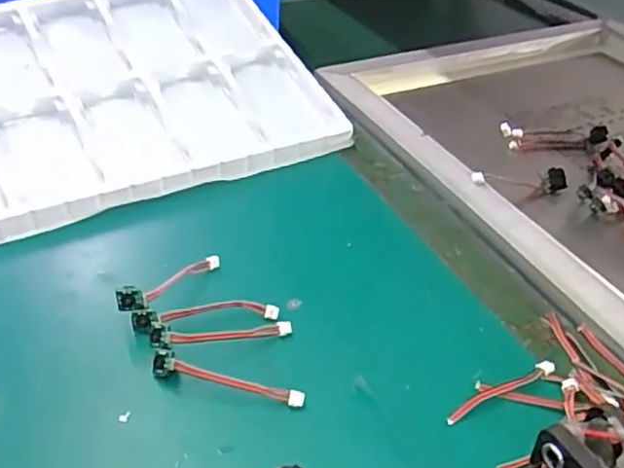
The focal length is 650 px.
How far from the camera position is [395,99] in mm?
741

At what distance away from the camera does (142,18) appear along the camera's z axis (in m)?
0.696

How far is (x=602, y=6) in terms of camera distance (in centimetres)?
118.8

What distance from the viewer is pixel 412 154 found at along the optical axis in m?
0.587

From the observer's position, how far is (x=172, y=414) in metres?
0.350

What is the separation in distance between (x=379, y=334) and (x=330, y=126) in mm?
254

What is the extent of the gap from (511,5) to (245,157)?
69.4 cm

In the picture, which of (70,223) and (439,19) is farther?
(439,19)

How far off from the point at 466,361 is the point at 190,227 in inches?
9.44

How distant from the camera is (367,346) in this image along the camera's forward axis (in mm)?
397

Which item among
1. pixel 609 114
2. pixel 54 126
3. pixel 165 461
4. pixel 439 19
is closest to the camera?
pixel 165 461

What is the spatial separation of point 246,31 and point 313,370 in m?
0.405

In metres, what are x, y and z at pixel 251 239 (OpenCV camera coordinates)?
(-0.046, 0.005, 0.496)

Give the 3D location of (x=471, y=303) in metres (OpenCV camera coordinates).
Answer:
(0.105, 0.046, 0.425)

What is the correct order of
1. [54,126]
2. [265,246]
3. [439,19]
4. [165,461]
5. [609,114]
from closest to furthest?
[165,461] → [265,246] → [54,126] → [609,114] → [439,19]

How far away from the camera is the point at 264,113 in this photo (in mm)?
613

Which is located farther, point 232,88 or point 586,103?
point 586,103

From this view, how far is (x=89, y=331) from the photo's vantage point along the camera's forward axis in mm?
408

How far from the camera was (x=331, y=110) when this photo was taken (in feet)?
2.035

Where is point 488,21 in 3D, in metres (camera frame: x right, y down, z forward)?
(0.288, -0.345, 1.070)

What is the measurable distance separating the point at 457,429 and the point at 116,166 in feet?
1.128

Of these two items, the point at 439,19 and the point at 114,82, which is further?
the point at 439,19

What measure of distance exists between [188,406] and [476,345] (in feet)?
0.571
